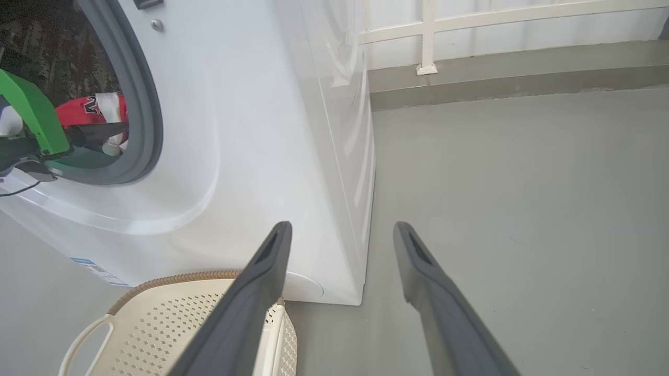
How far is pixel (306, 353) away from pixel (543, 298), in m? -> 0.361 m.
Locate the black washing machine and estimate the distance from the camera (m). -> I don't see a black washing machine.
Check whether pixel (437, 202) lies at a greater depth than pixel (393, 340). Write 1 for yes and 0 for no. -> 1
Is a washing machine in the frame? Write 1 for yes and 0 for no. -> 1
